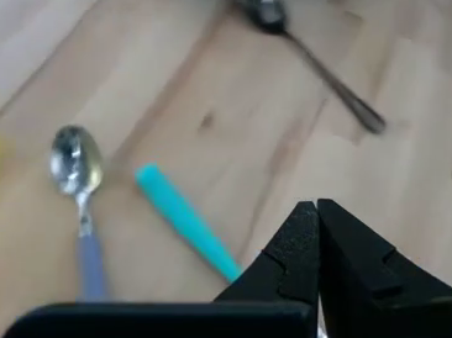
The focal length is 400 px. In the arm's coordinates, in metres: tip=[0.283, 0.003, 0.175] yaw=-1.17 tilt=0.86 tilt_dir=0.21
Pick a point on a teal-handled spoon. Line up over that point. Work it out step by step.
Teal-handled spoon: pixel (187, 234)
Spot straight below the gripper: (235, 301)
Gap right in the picture ≈ -0.036 m
Gap up in the picture ≈ 0.043 m
Picture right, in the arm's axes = (cos(yaw), sin(yaw)) = (cos(-1.17), sin(-1.17)) = (0.390, -0.921)
Picture up, in the arm's axes = (-sin(yaw), cos(yaw)) = (0.921, 0.390)
Move = gap right × picture right + gap up × picture up = -0.036 × (0.390, -0.921) + 0.043 × (0.921, 0.390) = (0.026, 0.050) m
Target = tip + move = (0.283, 0.003) + (0.026, 0.050) = (0.309, 0.053) m
Length of the move = √(0.026² + 0.050²) = 0.056 m
Lined up to begin with (within 0.02 m)? 0.056 ≥ 0.02, so no
